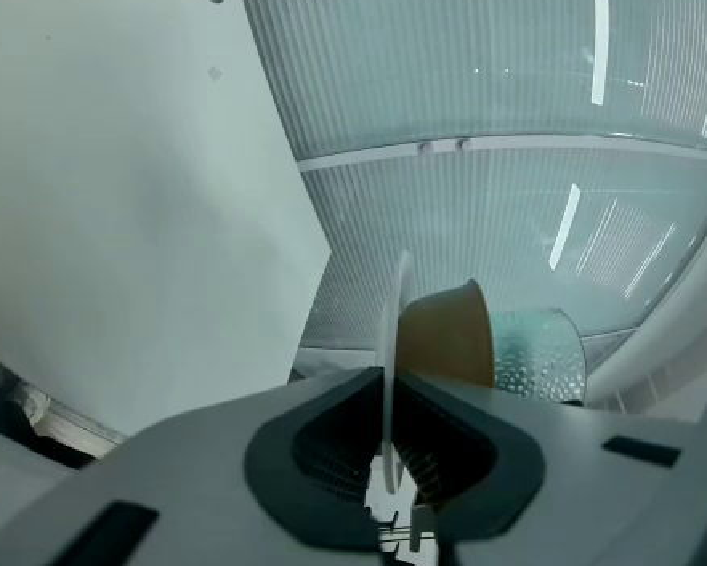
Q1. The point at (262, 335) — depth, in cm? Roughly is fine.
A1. 46 centimetres

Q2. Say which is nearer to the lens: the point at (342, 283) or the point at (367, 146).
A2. the point at (367, 146)

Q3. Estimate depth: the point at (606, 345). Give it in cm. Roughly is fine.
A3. 111 centimetres

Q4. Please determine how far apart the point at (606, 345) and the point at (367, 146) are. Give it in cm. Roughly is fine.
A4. 193 centimetres

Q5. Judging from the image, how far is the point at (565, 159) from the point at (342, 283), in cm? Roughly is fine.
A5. 89 centimetres

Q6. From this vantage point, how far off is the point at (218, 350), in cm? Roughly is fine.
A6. 36 centimetres

